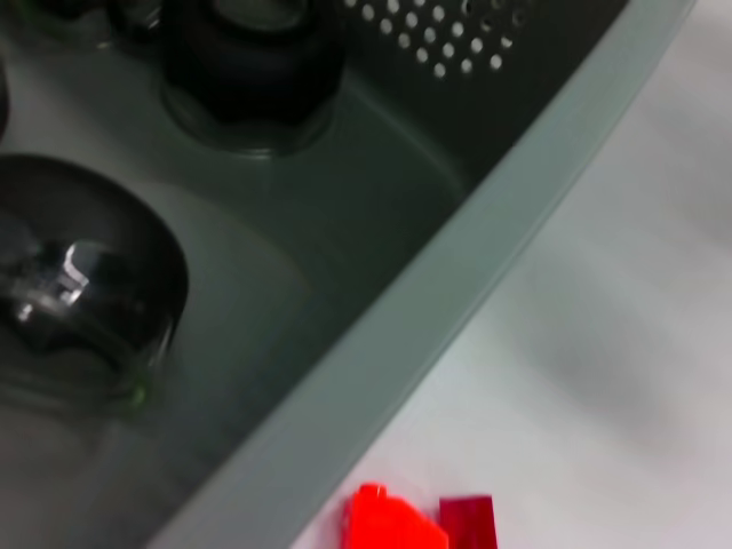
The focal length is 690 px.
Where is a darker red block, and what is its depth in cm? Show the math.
Position in the image: (469, 523)
Edge pixels: (437, 522), (494, 522)
Apparent span = 494 - 437 = 57 px
Physical span ≈ 1.8 cm
Distance = focal length * physical span / apparent span = 690 * 1.8 / 57 = 21.8 cm
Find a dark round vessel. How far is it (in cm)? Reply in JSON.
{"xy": [246, 58], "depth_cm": 25.5}
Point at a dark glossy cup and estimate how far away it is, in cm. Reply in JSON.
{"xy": [80, 297], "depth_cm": 16.9}
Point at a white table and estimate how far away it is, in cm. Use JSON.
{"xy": [618, 319], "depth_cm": 28.9}
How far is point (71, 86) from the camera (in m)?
0.285
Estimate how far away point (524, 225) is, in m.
0.099
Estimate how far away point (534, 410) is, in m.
0.260
